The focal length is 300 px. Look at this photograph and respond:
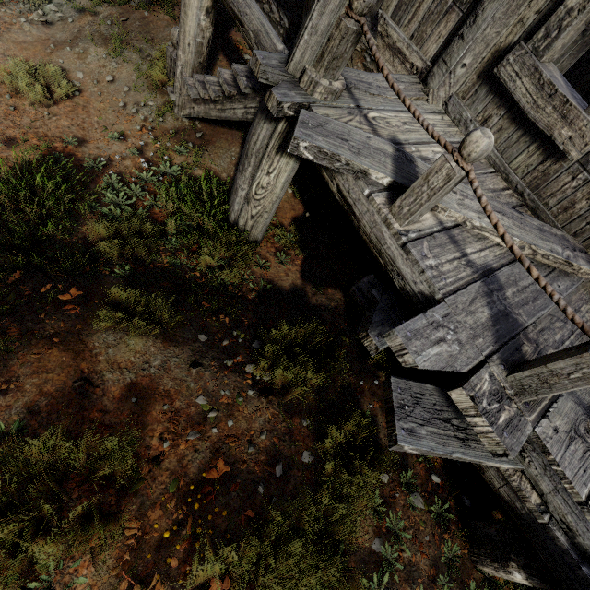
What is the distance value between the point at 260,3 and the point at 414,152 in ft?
18.2

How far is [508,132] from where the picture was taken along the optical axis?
11.6 feet

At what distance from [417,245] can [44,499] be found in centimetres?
326

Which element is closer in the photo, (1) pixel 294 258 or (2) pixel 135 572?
(2) pixel 135 572

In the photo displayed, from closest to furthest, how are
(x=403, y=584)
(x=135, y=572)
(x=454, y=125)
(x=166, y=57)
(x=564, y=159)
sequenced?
1. (x=135, y=572)
2. (x=403, y=584)
3. (x=564, y=159)
4. (x=454, y=125)
5. (x=166, y=57)

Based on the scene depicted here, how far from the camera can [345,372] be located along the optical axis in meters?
3.61

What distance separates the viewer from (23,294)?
2.84 m

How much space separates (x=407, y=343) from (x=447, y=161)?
1.29 meters

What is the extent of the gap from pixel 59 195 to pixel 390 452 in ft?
15.8

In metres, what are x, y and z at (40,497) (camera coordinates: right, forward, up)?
(-1.73, 2.00, -1.37)

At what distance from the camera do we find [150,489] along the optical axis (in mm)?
2184

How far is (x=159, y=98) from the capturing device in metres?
5.06

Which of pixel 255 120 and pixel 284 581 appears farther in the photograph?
pixel 255 120

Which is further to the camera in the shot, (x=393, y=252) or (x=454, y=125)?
(x=454, y=125)

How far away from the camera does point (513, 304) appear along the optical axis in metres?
2.51

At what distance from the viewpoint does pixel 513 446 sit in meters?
1.86

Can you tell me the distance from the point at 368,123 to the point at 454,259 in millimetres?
1626

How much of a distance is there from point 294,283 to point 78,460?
328cm

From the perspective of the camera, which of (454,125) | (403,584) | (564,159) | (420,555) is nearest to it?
(403,584)

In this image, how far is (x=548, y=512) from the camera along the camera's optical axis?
209 cm

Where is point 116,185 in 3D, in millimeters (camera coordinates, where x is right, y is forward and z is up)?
(-2582, 4270, 1581)

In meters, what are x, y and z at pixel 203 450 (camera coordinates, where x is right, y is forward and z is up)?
(-0.79, 2.53, -1.33)

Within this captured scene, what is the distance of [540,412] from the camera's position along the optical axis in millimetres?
2100
